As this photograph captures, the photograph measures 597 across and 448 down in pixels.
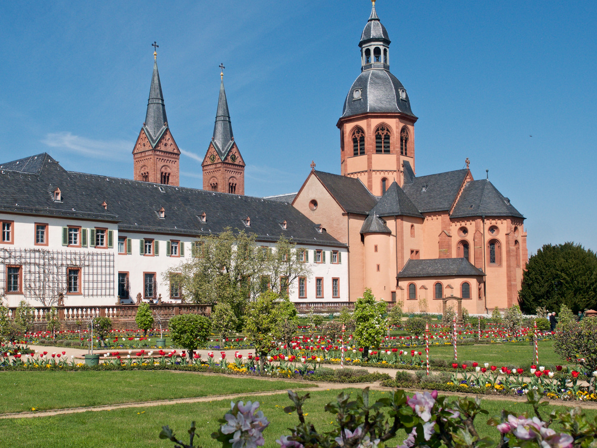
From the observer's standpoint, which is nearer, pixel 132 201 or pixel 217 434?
pixel 217 434

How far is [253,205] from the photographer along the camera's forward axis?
63.1 m

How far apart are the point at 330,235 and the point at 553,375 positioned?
51.0 m

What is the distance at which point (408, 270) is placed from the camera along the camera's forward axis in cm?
6391

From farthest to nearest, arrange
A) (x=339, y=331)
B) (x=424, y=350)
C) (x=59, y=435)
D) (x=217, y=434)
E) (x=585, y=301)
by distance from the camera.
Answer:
(x=585, y=301), (x=339, y=331), (x=424, y=350), (x=59, y=435), (x=217, y=434)

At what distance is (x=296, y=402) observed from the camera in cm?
274

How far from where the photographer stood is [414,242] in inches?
2639

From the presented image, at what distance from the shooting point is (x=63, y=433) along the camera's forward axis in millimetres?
9843

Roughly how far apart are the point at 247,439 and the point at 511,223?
6456 cm

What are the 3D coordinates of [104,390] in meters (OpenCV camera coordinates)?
(-4.18, 3.58, 14.40)

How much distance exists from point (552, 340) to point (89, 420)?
96.1 ft

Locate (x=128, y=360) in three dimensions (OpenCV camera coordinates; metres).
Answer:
(-5.17, 4.14, 20.27)

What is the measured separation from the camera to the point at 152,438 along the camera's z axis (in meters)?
9.46

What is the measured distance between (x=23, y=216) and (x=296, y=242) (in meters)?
25.5

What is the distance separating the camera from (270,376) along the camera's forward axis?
17633mm

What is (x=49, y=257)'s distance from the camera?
42.4 meters

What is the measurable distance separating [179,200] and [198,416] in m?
45.9

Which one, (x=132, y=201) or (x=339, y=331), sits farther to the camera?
(x=132, y=201)

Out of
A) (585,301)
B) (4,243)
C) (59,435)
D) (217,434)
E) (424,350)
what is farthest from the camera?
(585,301)

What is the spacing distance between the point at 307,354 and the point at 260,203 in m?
43.2

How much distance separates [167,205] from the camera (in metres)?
54.1

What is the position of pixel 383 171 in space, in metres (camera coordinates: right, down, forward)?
(9.09, -5.61, 71.17)

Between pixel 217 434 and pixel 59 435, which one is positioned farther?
pixel 59 435
